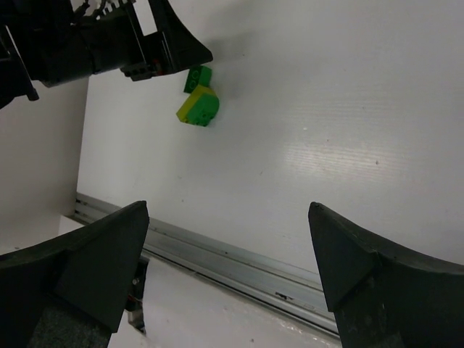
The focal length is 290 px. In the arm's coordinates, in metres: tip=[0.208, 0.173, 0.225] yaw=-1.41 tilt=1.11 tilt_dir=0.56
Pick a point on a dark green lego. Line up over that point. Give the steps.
Dark green lego: pixel (199, 74)
Where the gripper would land: (353, 204)
Gap right in the image ≈ -0.216 m
Gap up in the image ≈ 0.200 m
Image right, in the arm's axes = (cos(yaw), sin(yaw)) = (cos(-1.41), sin(-1.41)) = (0.160, -0.987)
Image up, in the arm's axes = (-sin(yaw), cos(yaw)) = (0.987, 0.160)
Move = gap right × image right + gap up × image up = -0.216 × (0.160, -0.987) + 0.200 × (0.987, 0.160) = (0.163, 0.245) m
Target = tip + move = (0.208, 0.173) + (0.163, 0.245) = (0.371, 0.418) m
Length of the move = √(0.163² + 0.245²) = 0.294 m
Lined up before the move (within 0.02 m)? 0.294 ≥ 0.02, so no
